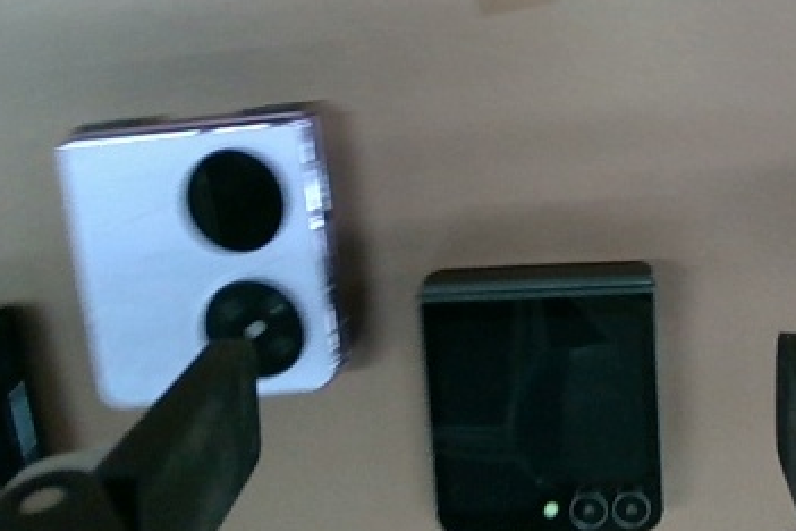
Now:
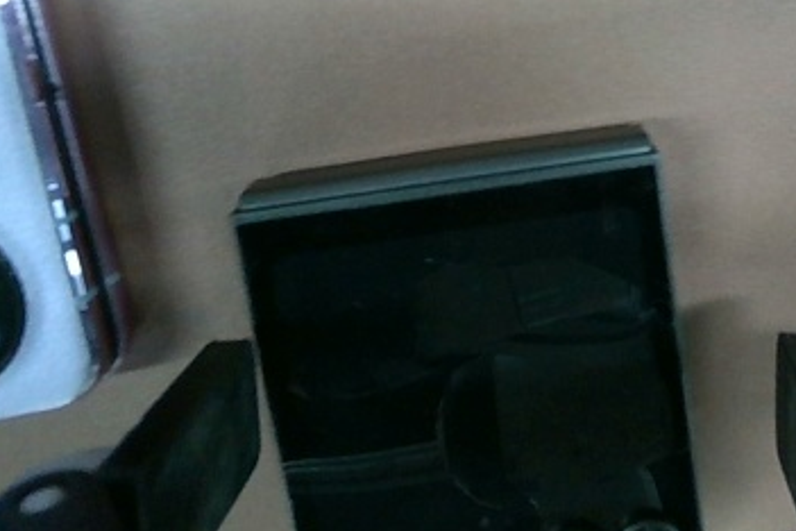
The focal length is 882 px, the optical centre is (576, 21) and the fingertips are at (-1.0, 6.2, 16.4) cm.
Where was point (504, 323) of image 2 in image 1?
[560, 370]
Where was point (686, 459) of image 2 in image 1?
[656, 456]
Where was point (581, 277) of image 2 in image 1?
[606, 348]
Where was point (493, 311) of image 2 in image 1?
[554, 362]
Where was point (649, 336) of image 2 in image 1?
[641, 385]
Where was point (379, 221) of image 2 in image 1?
[495, 307]
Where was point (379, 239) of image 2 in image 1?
[498, 316]
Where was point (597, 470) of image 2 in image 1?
[606, 460]
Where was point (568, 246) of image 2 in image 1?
[600, 329]
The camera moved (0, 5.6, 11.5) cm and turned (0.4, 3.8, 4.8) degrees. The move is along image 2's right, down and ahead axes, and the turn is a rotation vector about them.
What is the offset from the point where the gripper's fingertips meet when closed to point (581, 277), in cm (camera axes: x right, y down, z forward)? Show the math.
In image 1: (606, 348)
Lens distortion: small
Without the rotation = (606, 348) rotated by (-0.4, -3.8, -4.8) degrees = (575, 353)
Shift in y = 353 − 277 = 76 px
Pixels from centre = 353 − 21 = 332 px
Depth = (focal length × move down − pixels from centre × move ahead) ÷ shift = (882 × 5.6 − 332 × 11.5) ÷ 76 = (4939.2 − 3818) ÷ 76 = 1121.2 ÷ 76 = 14.8 cm
Right of the camera = (x − centre x) × depth ÷ focal length = (581 − 576) × 14.8 ÷ 882 = 0.1 cm
Down from the camera = (y − centre y) × depth ÷ focal length = (277 − 21) × 14.8 ÷ 882 = 4.3 cm
From the fingertips = (right, down, depth) − fingertips = (0.1, 4.3, 14.8) − (-1.0, 6.2, 16.4) = (1.1, -1.9, -1.6) cm
Between the fingers? no
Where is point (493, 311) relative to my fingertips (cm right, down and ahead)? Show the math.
In image 1: (554, 362)
Lens distortion: small
Without the rotation = (554, 362) rotated by (-0.4, -3.8, -4.8) degrees = (524, 373)
Shift in y = 373 − 311 = 62 px
Pixels from centre = 373 − 21 = 352 px
Depth = (focal length × move down − pixels from centre × move ahead) ÷ shift = (882 × 5.6 − 352 × 11.5) ÷ 62 = (4939.2 − 4048) ÷ 62 = 891.2 ÷ 62 = 14.4 cm
Right of the camera = (x − centre x) × depth ÷ focal length = (493 − 576) × 14.4 ÷ 882 = -1.4 cm
Down from the camera = (y − centre y) × depth ÷ focal length = (311 − 21) × 14.4 ÷ 882 = 4.7 cm
From the fingertips = (right, down, depth) − fingertips = (-1.4, 4.7, 14.4) − (-1.0, 6.2, 16.4) = (-0.4, -1.5, -2.0) cm
Between the fingers? maybe
